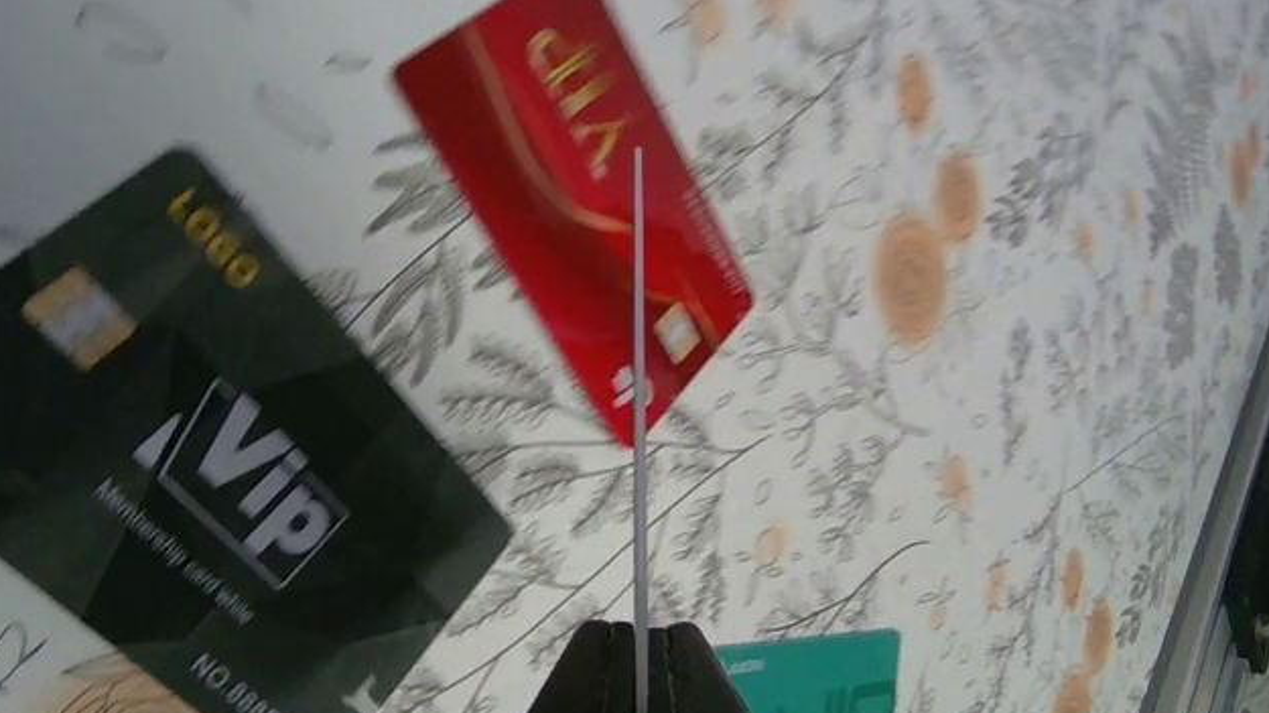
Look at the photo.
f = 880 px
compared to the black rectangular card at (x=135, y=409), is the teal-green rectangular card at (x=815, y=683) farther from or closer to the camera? Farther.
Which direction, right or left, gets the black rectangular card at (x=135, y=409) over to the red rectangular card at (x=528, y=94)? Right.
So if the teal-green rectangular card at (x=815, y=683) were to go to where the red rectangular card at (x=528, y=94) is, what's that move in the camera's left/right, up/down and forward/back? Left by 6.6 cm, then up by 13.3 cm, then back by 5.9 cm.
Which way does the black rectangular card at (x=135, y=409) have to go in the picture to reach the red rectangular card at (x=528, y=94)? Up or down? Up.
